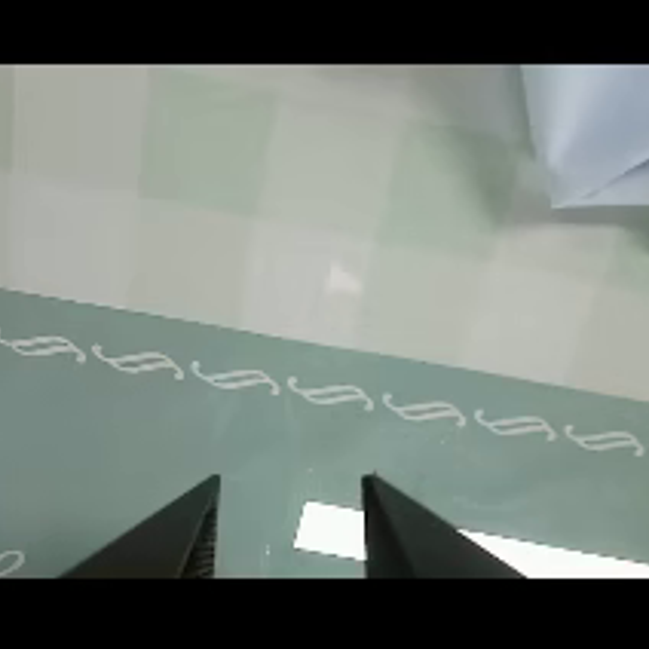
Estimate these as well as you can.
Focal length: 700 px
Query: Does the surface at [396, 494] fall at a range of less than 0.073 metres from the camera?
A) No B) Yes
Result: A
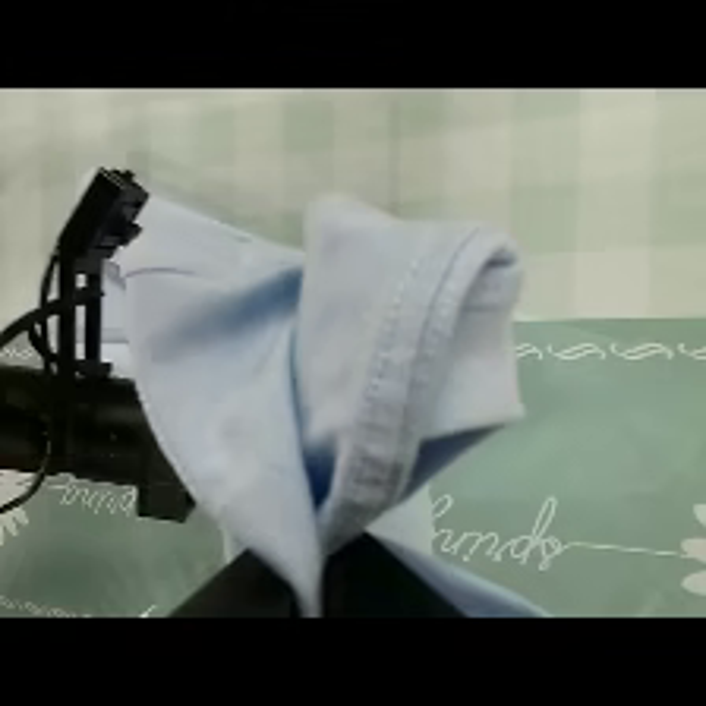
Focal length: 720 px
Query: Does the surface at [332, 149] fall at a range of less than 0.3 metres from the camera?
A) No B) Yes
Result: A
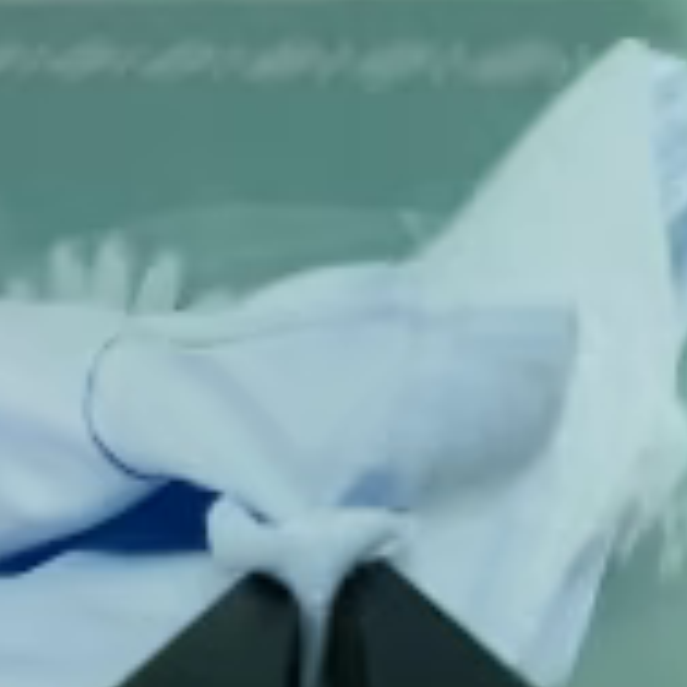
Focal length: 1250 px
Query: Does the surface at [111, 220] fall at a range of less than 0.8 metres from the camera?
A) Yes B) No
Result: A
